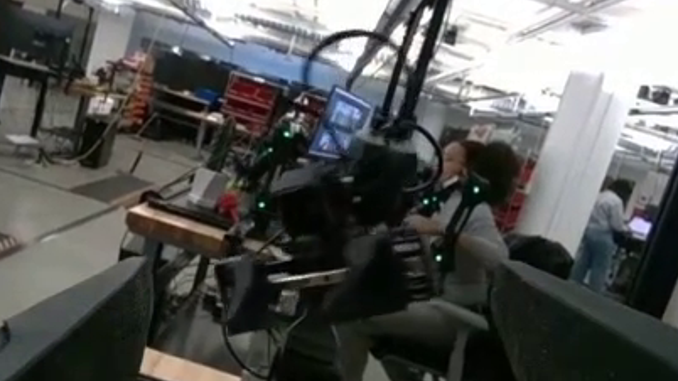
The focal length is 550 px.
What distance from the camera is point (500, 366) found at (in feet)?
6.23

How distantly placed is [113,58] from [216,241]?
4.44 metres

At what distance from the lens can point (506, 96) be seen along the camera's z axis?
530.9 centimetres

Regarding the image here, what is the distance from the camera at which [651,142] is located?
17.242 ft

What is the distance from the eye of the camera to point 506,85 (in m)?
5.27

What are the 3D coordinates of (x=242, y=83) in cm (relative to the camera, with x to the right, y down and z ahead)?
(-96.4, -105.1, 530.0)

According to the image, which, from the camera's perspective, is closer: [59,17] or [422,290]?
[422,290]

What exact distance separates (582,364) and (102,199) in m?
5.17

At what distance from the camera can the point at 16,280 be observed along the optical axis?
9.292 feet

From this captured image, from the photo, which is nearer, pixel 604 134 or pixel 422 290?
pixel 422 290

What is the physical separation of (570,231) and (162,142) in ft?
13.23

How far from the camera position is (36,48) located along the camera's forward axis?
16.770ft

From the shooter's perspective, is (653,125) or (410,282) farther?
(653,125)

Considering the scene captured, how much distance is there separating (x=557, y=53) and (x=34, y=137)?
201.34 inches

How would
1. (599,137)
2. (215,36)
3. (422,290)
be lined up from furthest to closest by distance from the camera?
(215,36) → (599,137) → (422,290)

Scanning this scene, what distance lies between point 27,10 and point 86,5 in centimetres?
56.3

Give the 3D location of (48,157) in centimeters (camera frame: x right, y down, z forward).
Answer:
(-301.5, -34.0, 536.3)

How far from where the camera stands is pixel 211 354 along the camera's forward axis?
2.44 m

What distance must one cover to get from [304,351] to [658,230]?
43.9 cm

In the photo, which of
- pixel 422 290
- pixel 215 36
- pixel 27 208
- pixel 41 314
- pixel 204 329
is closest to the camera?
pixel 41 314

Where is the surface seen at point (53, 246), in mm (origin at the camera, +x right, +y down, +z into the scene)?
(-1900, 376, 3441)

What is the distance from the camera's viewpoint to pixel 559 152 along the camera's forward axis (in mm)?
4891

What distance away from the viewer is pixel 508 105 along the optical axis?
5.42m
